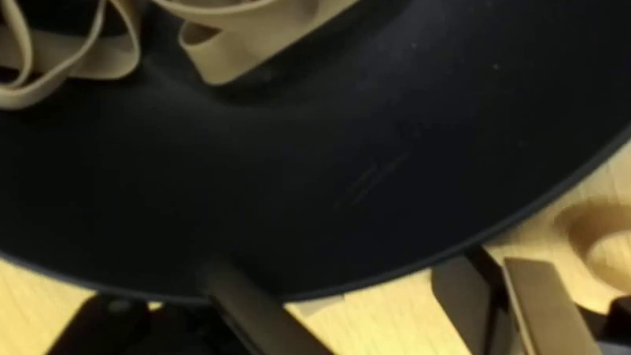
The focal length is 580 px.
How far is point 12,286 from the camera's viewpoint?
0.632ft

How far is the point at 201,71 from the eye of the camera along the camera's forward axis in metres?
0.144

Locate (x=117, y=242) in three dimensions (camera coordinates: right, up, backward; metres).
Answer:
(-0.043, -0.014, -0.121)

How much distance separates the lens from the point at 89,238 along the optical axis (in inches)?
4.70

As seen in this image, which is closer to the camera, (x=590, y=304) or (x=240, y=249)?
(x=240, y=249)

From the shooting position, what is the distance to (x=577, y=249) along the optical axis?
0.556ft

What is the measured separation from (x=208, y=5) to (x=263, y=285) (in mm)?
68

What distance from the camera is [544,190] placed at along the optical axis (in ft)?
0.353

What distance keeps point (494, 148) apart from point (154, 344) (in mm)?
76

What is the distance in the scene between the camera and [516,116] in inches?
4.75

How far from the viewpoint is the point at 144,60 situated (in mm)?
150

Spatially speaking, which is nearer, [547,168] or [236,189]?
[547,168]

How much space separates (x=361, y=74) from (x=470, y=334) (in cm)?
7.0

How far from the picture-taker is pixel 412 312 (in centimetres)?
18.8

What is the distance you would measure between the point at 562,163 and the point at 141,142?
0.095 meters

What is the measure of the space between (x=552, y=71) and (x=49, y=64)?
112 mm

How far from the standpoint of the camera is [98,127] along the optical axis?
0.142m

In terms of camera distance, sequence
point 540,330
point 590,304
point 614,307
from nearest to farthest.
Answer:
point 540,330 < point 614,307 < point 590,304

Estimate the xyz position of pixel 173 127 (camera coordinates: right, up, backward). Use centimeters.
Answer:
(-3.7, 1.3, -14.7)

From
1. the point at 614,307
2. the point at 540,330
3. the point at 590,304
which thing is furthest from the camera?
the point at 590,304

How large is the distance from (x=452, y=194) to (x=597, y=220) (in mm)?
68

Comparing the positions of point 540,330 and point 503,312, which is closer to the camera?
point 540,330

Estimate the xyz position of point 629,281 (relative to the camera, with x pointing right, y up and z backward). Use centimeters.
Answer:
(9.0, -3.0, -17.9)
